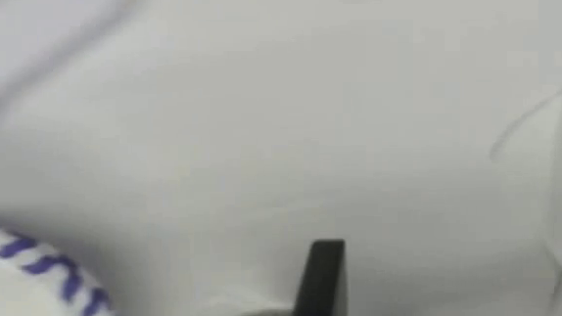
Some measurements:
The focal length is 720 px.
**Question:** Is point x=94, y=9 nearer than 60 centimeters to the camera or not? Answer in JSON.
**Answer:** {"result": true}

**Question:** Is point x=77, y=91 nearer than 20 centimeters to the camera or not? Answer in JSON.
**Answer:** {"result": false}

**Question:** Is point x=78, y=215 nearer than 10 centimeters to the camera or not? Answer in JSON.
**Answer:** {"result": false}

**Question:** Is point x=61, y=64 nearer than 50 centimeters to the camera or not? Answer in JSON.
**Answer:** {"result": true}

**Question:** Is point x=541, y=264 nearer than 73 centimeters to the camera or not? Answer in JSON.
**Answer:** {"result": true}

